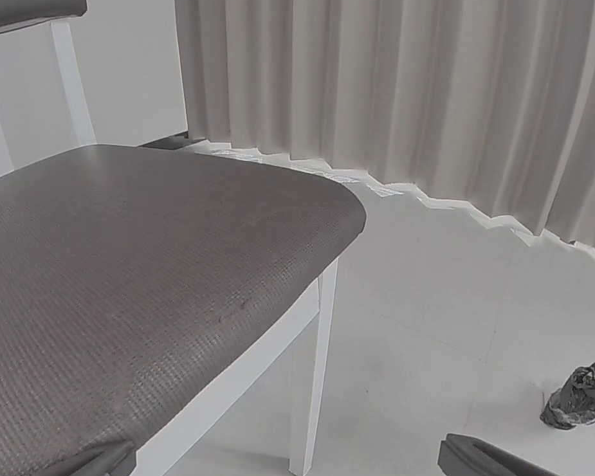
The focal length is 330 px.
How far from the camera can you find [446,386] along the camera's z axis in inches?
23.25

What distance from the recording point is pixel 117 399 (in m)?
0.09

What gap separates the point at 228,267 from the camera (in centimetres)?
14.7

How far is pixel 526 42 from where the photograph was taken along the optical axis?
894mm

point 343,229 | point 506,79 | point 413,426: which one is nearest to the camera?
point 343,229

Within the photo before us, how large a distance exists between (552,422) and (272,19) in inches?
67.13

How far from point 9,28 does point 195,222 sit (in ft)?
1.18

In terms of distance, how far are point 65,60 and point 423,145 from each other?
1.24 m

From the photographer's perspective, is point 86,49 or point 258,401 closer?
point 258,401

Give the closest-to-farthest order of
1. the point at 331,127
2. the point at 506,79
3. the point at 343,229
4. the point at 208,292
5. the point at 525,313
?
1. the point at 208,292
2. the point at 343,229
3. the point at 525,313
4. the point at 506,79
5. the point at 331,127

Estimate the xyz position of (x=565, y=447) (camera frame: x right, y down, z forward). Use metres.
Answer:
(0.517, 0.373, 0.453)

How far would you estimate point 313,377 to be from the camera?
0.999ft

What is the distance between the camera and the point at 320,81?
1.45 metres

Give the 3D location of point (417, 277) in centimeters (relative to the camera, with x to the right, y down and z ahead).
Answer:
(33.5, 10.6, 89.9)

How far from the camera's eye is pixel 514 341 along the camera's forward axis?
69.3 centimetres

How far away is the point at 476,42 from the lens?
100.6 centimetres

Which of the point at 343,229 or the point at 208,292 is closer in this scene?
the point at 208,292

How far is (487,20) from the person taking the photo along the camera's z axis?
962mm

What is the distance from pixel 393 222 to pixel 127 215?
1.09 m

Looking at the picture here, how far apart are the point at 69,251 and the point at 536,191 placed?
1.37 meters

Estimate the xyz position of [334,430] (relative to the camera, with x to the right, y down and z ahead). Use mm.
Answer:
(68, 327, 515)

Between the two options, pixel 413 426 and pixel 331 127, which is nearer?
pixel 413 426

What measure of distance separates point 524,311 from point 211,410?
90.6 centimetres
